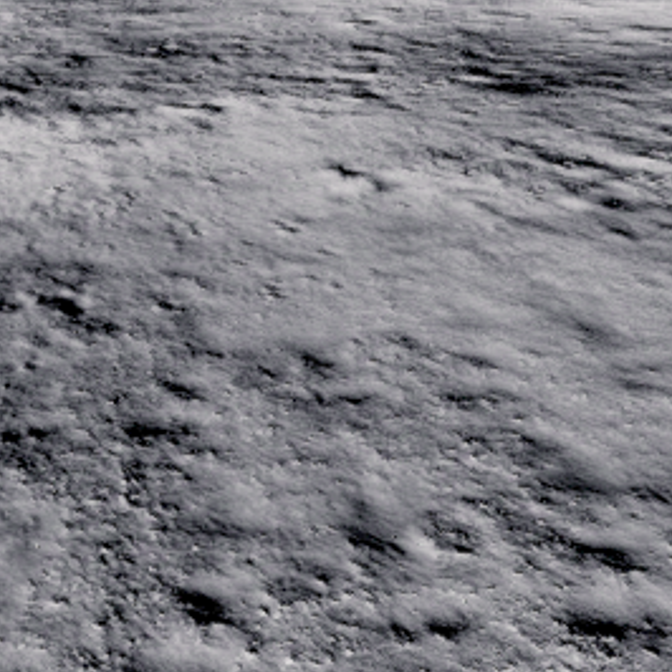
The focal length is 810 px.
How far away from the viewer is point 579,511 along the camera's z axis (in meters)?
8.73

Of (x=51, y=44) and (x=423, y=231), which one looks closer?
(x=423, y=231)

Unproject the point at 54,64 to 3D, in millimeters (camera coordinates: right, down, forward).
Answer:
(-10784, -9951, 32545)

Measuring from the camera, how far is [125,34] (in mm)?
38224

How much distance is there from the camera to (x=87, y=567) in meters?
7.87

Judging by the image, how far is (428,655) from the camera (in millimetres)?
6890

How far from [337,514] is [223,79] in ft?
76.0

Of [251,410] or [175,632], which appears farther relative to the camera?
[251,410]

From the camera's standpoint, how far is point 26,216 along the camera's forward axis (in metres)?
17.5

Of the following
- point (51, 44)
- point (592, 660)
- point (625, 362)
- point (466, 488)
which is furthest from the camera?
point (51, 44)

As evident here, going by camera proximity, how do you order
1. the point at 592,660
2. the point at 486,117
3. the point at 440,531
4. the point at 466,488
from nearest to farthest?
the point at 592,660, the point at 440,531, the point at 466,488, the point at 486,117

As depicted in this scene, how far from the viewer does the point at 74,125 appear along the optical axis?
79.6ft

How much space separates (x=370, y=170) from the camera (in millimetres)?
19714

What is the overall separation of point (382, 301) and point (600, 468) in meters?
5.08

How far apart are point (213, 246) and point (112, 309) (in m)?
3.00

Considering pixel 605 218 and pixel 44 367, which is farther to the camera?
pixel 605 218

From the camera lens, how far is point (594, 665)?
268 inches

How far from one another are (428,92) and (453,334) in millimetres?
15763

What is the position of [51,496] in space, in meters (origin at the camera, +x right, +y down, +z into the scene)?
(-3.28, 1.85, 8.92)

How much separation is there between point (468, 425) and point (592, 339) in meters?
3.04

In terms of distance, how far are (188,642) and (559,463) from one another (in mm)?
4856

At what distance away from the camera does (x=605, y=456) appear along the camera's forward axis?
965cm

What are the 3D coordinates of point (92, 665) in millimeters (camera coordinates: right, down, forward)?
(-2194, 2957, 6714)
